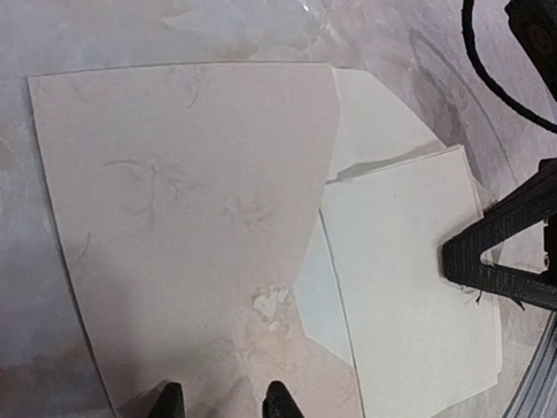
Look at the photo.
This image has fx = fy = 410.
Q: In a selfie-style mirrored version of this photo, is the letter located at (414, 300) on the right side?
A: No
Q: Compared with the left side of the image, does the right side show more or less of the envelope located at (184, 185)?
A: Less
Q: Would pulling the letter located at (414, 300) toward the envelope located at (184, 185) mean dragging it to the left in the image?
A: Yes
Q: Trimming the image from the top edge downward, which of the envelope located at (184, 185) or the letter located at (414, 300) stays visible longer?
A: The letter
